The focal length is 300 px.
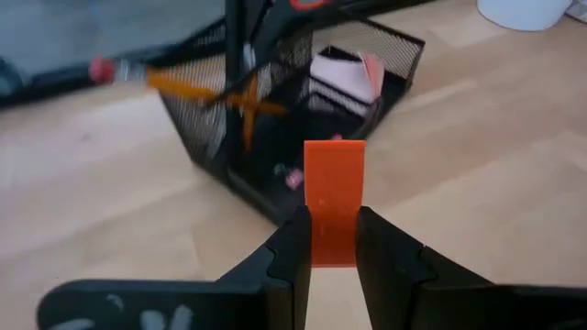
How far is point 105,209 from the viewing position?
0.231 metres

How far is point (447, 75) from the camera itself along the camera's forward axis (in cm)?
32.5

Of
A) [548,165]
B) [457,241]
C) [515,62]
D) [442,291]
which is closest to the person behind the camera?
[442,291]

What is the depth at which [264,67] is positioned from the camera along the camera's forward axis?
212 millimetres

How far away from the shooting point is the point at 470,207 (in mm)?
235

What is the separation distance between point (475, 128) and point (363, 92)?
0.112m

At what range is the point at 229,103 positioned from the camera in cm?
20.0

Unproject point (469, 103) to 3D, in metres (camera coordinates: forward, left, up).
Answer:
(0.301, -0.177, 0.066)

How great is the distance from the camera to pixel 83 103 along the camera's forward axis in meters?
0.295

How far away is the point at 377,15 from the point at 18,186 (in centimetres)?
42.7

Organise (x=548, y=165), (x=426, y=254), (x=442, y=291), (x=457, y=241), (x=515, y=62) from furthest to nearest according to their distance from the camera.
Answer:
(x=515, y=62)
(x=548, y=165)
(x=457, y=241)
(x=426, y=254)
(x=442, y=291)

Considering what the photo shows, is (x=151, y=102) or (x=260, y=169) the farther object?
(x=151, y=102)

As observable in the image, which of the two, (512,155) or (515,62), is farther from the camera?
(515,62)

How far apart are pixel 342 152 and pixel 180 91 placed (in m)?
0.124

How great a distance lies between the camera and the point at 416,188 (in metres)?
0.244

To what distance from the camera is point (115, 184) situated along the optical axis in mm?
244

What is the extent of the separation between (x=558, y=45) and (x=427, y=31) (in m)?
0.156

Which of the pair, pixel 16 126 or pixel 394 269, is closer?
pixel 394 269

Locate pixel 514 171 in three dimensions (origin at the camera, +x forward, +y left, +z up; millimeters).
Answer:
(254, -188, -3)

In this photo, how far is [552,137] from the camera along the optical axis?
27.6 centimetres

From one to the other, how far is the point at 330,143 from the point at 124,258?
0.187 meters

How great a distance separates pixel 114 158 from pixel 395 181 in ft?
0.799

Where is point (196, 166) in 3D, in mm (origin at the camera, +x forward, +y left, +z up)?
(254, 85, 1)
